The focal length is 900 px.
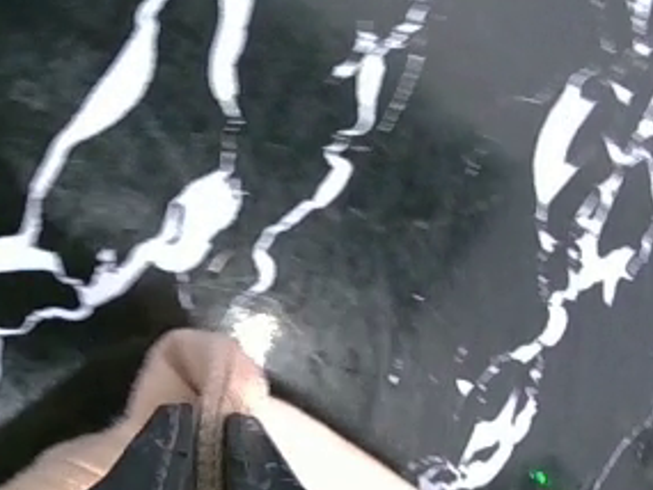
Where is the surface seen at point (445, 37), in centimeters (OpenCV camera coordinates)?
(2.3, -4.0, 18.0)

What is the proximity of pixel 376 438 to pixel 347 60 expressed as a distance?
0.09 m

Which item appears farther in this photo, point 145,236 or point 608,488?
point 608,488

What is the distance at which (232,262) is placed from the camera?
16.8cm

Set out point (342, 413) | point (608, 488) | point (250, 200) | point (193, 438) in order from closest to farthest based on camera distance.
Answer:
point (193, 438) → point (250, 200) → point (342, 413) → point (608, 488)

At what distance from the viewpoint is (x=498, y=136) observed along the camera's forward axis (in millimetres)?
195

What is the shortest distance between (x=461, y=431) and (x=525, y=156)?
6.7 centimetres

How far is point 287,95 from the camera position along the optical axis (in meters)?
0.16

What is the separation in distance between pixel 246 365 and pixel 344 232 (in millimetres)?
33

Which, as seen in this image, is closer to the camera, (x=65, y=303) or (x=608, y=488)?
(x=65, y=303)

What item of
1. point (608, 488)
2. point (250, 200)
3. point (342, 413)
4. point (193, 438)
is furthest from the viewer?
point (608, 488)

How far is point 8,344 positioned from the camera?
0.486ft

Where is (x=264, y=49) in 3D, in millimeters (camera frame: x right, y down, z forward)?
(-11, -34, 159)

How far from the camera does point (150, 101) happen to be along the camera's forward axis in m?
0.15

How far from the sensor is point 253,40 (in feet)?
0.52

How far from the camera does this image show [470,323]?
0.21 meters

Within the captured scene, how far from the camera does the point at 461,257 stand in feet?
0.66

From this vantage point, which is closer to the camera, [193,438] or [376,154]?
[193,438]

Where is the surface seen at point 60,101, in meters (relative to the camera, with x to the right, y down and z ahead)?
(-0.043, -0.023, 0.142)

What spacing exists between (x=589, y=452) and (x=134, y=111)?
16.4cm

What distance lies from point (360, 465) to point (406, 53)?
8.9 cm

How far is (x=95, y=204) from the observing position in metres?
0.15

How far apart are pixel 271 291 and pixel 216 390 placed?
0.03 m
